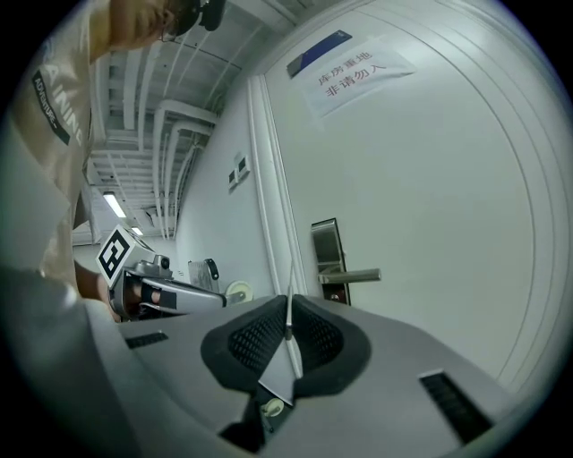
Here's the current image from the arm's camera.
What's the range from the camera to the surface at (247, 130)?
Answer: 56.5 centimeters
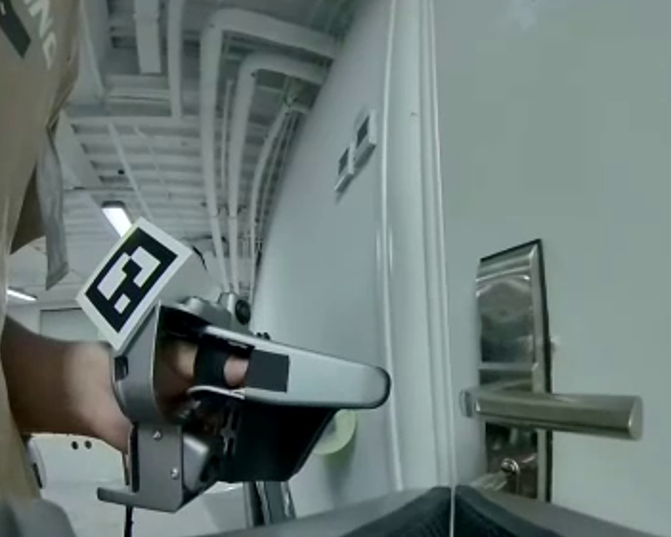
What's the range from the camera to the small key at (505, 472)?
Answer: 17.0 centimeters
